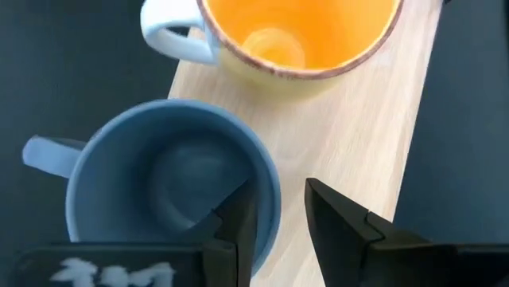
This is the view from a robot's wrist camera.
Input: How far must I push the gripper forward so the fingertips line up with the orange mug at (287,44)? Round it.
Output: In the pointing direction, the distance still to close between the jaws and the orange mug at (287,44) is 0.11 metres.
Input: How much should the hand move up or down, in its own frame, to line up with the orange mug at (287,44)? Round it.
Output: The gripper's vertical error to the orange mug at (287,44), expressed in its own frame, is 0.06 metres up.
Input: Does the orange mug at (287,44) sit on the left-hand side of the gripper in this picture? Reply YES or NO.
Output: NO.
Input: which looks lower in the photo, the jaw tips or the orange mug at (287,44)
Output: In the photo, the jaw tips appear lower than the orange mug at (287,44).
